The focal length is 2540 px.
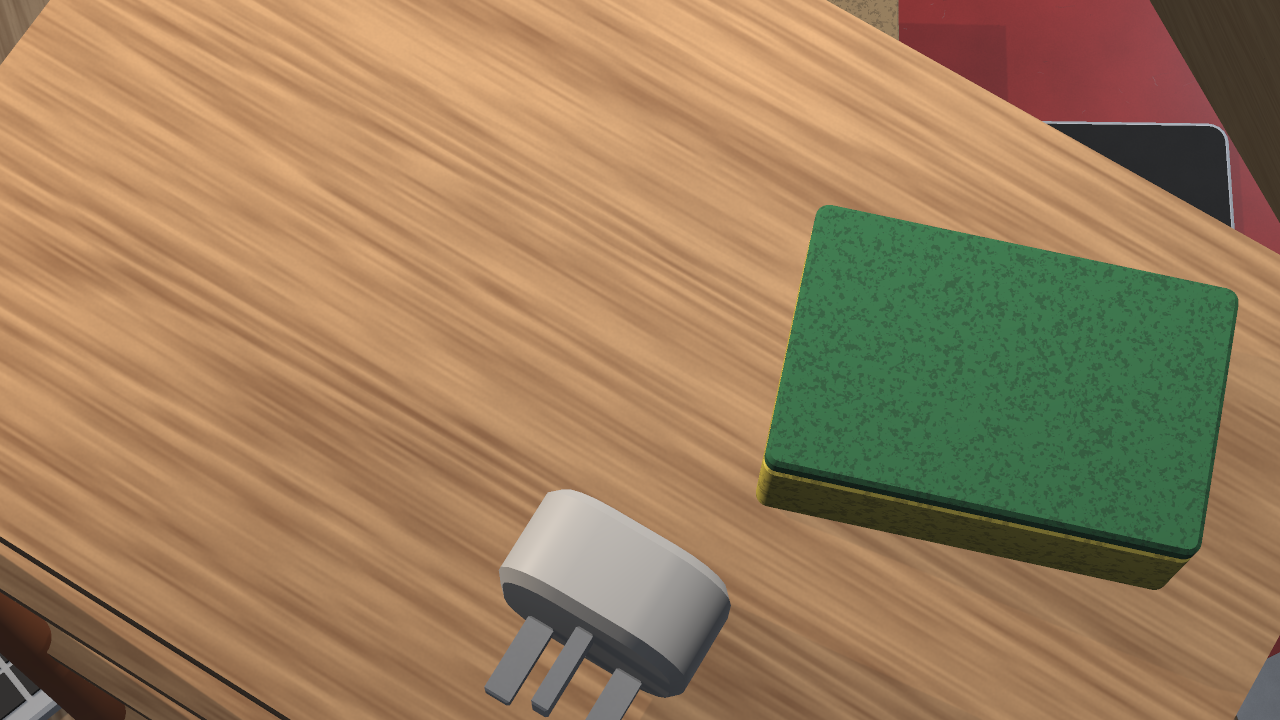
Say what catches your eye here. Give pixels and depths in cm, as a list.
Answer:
- charger (605,606): 51.6 cm

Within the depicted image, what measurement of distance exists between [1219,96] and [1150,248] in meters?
1.369

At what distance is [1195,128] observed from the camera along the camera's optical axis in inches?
48.21

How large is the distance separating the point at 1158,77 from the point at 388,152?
726 millimetres

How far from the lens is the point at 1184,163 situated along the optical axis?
1219 millimetres

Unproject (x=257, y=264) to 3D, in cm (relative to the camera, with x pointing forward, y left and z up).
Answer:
(58.3, 8.8, 2.2)

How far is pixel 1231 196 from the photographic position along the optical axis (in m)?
1.215

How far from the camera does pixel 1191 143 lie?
1.222 metres

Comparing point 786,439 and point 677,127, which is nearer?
point 786,439

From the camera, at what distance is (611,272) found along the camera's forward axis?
58.4cm

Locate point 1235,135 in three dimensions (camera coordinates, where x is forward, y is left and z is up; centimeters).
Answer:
(190.3, -44.6, 16.8)

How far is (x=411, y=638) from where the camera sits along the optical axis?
557mm

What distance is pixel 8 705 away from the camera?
3.677 feet

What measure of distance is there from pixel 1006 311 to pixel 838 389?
0.133 feet

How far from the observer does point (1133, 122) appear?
4.024 ft

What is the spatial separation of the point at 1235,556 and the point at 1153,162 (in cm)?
67.6

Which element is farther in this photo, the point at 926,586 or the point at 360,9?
the point at 360,9

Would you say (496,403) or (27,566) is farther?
(27,566)
